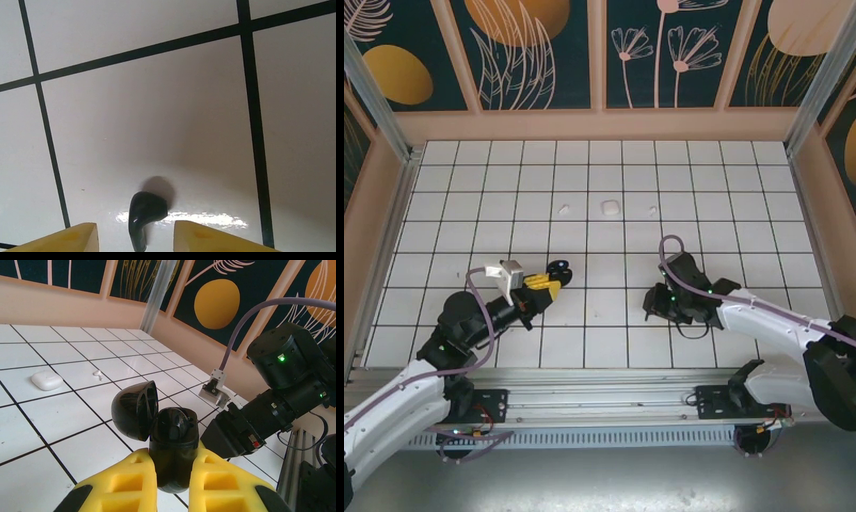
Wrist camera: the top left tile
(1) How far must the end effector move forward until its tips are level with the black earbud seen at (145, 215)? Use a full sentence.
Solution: Moving straight along its axis, the tool tip reaches the level of the black earbud seen at (145, 215) after 20 millimeters.
